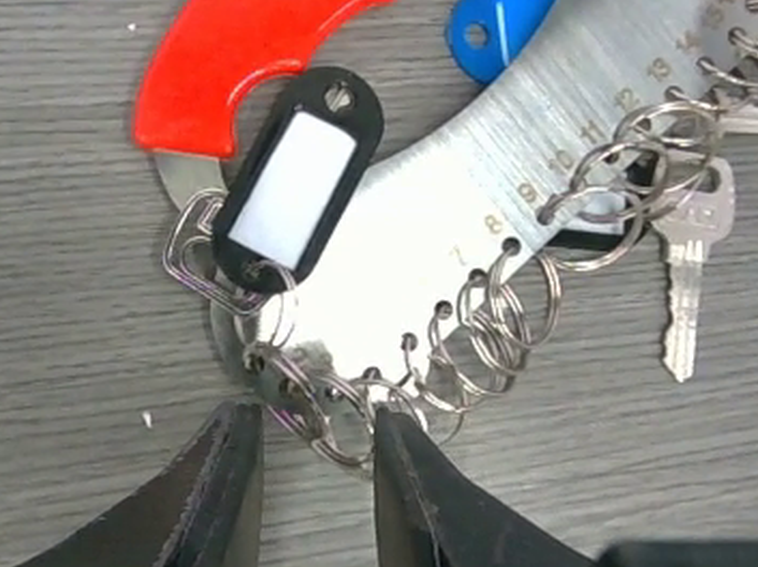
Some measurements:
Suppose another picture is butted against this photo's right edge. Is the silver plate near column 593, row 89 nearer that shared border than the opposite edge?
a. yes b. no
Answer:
a.
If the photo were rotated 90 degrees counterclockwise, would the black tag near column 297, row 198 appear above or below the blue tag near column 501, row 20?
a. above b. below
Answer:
b.
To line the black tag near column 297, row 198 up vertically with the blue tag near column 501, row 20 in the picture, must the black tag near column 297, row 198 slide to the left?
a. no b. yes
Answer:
a.
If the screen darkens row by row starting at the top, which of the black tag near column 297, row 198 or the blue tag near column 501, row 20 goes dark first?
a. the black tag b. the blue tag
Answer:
b.
